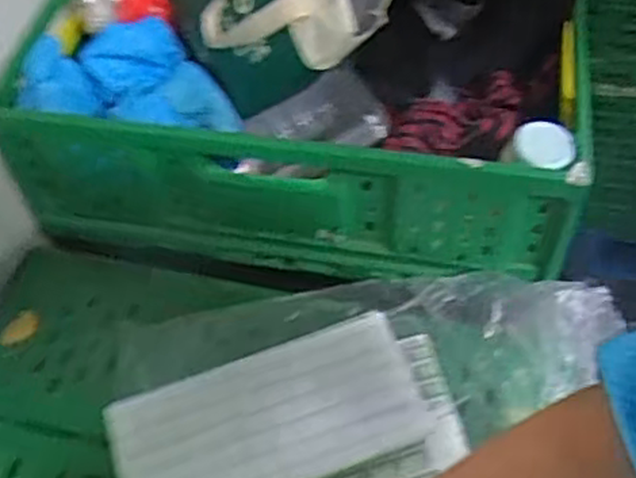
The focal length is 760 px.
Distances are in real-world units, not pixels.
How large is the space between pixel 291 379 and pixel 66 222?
1.065 ft

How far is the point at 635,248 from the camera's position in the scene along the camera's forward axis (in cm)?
138.6

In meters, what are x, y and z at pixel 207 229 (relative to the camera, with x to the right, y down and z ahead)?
(-0.122, -0.011, 0.830)

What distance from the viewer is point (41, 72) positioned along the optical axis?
799 mm

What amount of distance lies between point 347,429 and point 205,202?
0.270 metres

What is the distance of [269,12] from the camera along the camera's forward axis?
0.688m

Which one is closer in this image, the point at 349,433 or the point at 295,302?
the point at 349,433

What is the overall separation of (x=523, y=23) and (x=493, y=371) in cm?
41.4

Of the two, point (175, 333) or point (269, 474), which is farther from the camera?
point (175, 333)

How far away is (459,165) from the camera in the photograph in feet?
2.221

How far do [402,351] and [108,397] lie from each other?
0.291 metres

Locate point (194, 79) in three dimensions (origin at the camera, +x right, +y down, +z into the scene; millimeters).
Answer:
(-136, -175, 813)

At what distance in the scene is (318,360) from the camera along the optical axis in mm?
737

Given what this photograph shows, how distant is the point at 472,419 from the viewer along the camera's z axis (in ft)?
2.383

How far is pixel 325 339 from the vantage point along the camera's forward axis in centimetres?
74.9

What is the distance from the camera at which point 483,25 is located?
2.865 feet

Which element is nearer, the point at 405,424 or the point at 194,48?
the point at 405,424

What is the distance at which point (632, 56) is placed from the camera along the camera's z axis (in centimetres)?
107.7

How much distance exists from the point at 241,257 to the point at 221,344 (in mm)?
116

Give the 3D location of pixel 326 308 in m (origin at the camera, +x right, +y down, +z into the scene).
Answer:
(0.008, 0.070, 0.795)

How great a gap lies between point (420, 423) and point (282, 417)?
126mm
